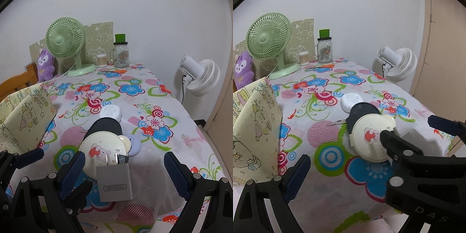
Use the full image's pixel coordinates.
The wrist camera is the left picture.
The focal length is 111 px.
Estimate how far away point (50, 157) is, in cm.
16.6
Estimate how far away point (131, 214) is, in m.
0.103
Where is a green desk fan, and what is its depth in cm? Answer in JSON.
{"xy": [66, 42], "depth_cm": 33.2}
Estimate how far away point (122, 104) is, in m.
0.275
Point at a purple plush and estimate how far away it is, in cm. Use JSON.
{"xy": [45, 65], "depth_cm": 46.4}
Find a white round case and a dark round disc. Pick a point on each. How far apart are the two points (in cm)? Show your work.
White round case: pixel (110, 111), depth ~ 22.4 cm
Dark round disc: pixel (107, 127), depth ~ 17.7 cm
Difference in the image plane ~ 3.1 cm
Depth difference = 22.4 - 17.7 = 4.7 cm
Straight-line distance = sqrt(difference in the image plane**2 + depth difference**2) = sqrt(3.1**2 + 4.7**2) = 5.6 cm
